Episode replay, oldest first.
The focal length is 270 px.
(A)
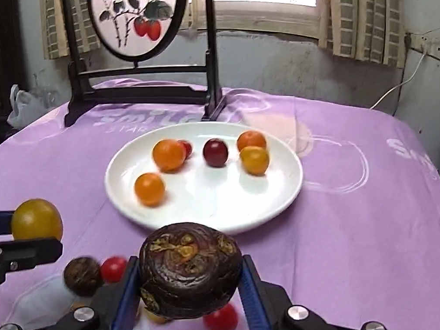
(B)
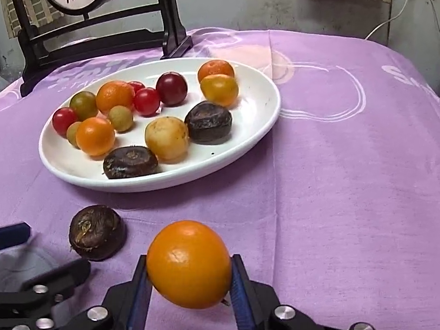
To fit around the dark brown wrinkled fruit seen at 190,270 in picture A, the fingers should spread 0.043 m.
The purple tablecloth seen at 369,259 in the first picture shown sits 0.228 m from the camera.
